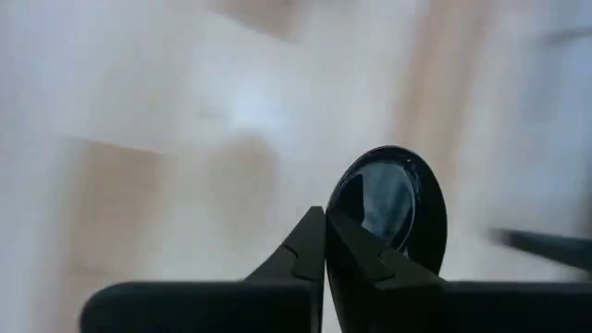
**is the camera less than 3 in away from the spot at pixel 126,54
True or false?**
false

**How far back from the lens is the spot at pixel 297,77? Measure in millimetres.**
I'd say 168 mm.

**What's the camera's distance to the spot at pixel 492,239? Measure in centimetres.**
It's about 26.6 cm away.

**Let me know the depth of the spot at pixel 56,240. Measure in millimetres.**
It's about 127 mm away.

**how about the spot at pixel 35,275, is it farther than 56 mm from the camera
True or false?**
true

